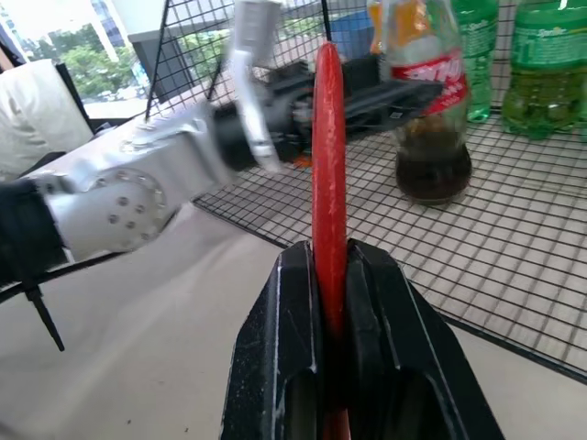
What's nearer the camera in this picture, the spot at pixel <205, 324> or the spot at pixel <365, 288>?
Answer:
The spot at pixel <365, 288>.
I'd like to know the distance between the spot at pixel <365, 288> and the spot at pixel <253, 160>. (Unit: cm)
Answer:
18.2 centimeters.
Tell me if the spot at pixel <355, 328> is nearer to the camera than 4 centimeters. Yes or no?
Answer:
No.
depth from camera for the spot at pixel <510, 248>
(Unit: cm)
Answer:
23.2 centimeters.
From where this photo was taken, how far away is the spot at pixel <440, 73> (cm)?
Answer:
23.9 centimeters.
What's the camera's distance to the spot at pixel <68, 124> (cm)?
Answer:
117.7 centimeters.
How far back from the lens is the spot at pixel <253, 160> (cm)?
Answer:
24.0 centimeters.
